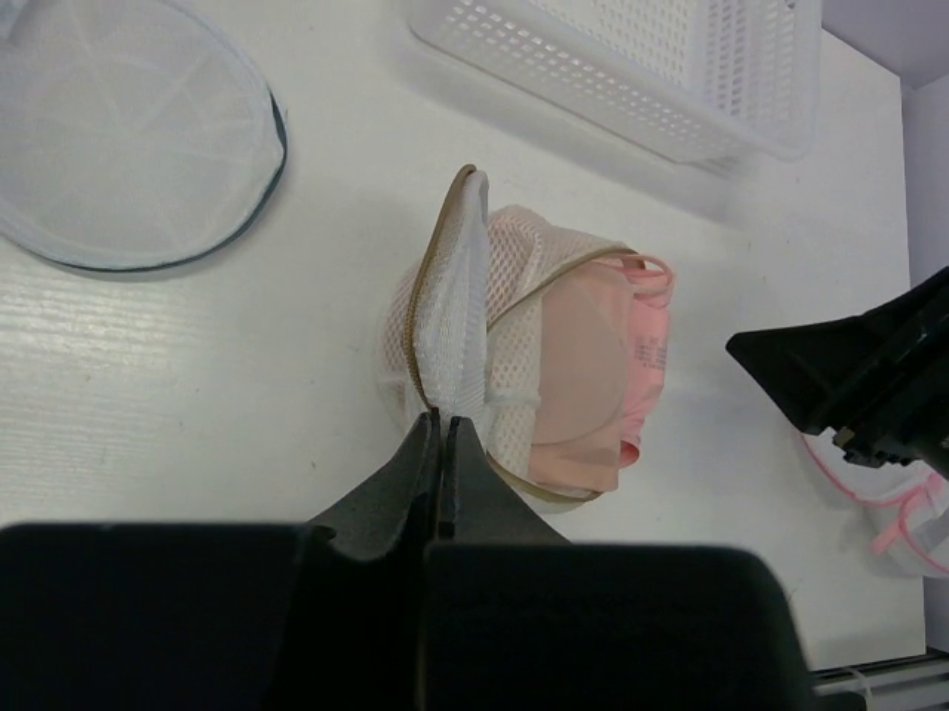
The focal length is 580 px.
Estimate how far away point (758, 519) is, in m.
0.530
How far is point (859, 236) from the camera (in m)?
0.652
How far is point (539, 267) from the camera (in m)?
0.301
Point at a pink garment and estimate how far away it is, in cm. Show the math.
Location: (604, 332)
Endpoints: (589, 489), (610, 260)
Span in the image = sqrt((610 - 589)^2 + (489 - 260)^2) = 230 px
Actual span: about 12.9 cm
Depth = focal length * actual span / span in the image = 580 * 12.9 / 230 = 32.5 cm
